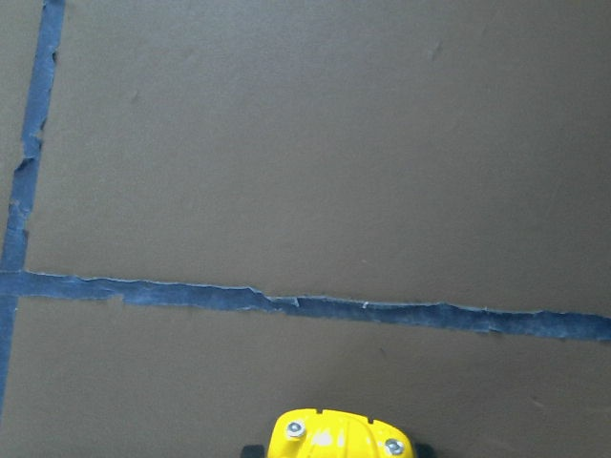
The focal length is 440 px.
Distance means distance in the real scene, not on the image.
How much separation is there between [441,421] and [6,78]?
223 millimetres

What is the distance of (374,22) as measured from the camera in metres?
0.18

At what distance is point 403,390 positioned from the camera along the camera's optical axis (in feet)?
0.53

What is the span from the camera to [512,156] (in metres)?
0.17

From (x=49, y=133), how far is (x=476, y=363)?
0.19 meters

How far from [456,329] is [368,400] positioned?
4.2 cm

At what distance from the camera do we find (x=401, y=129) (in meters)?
0.18

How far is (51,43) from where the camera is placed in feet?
0.62

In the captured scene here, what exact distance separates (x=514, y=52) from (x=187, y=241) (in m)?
0.15

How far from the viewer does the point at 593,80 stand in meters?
0.18

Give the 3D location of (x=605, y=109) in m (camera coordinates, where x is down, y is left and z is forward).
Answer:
(-0.048, -0.118, 0.174)

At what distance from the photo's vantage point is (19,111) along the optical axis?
186mm

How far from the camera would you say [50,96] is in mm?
186

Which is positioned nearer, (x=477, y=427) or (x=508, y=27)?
(x=477, y=427)

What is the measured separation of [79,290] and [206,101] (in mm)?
90

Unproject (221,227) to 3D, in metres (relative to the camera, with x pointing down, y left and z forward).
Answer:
(-0.002, 0.033, 0.174)

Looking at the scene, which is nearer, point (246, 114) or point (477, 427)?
point (477, 427)

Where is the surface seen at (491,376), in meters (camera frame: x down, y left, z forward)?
(0.053, -0.067, 0.161)

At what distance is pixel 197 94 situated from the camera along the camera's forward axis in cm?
18.3
